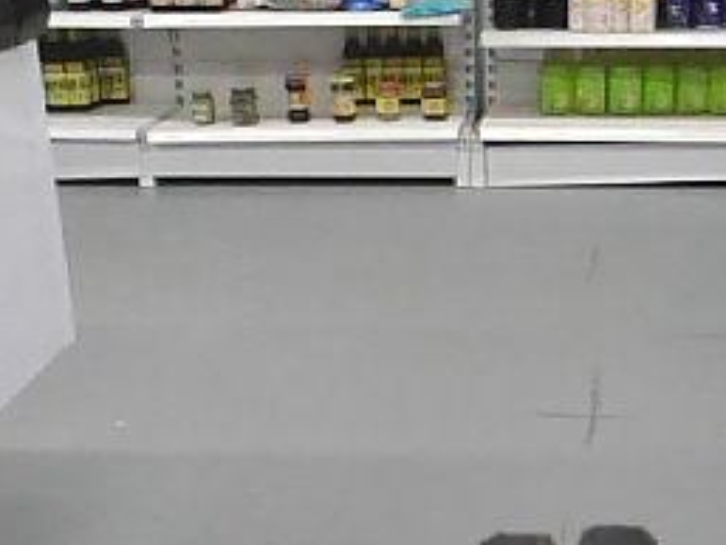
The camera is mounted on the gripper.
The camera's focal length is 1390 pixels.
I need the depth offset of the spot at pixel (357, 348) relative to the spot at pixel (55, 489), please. around 50 centimeters
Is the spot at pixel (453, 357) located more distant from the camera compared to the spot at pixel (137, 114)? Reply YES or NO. NO
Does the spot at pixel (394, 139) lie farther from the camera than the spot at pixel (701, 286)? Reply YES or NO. YES
